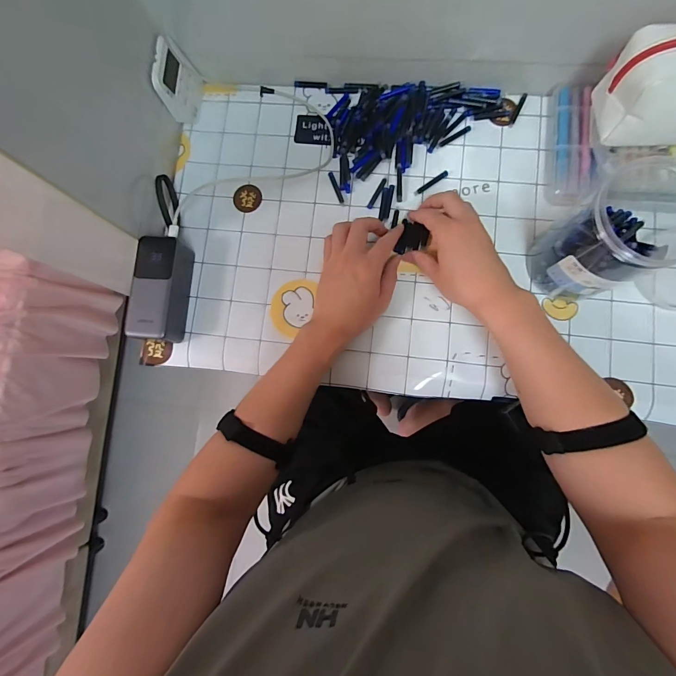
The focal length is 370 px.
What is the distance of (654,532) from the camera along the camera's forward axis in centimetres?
30.0

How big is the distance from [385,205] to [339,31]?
0.24 m

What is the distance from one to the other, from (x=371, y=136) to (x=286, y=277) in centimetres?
22.1

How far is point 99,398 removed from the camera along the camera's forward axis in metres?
1.08

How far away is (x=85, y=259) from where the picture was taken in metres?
0.94

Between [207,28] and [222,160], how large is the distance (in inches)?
6.20

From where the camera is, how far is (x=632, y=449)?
328 millimetres

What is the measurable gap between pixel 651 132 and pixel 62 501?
1308mm

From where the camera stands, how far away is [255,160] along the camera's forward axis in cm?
52.6

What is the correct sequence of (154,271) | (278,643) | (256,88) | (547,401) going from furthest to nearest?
(256,88)
(154,271)
(547,401)
(278,643)

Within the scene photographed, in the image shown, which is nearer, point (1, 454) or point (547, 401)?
point (547, 401)

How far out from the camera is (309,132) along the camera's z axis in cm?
52.4

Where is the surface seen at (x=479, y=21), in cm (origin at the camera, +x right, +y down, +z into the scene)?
(18.1, -40.3, 47.3)

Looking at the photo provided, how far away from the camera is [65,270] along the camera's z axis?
0.90m

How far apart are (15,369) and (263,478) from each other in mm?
750

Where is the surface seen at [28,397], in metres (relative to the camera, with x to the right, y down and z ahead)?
(-0.701, 0.134, 0.840)

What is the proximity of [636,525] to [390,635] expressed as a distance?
23.7 centimetres

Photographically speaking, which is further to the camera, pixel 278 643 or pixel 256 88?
pixel 256 88

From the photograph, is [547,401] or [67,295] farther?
[67,295]

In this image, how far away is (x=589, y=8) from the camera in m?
0.42

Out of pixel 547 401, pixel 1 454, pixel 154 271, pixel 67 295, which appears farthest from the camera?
pixel 67 295

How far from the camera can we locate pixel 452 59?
0.51 metres

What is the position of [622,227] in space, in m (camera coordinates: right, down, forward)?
(0.314, -0.122, 0.407)
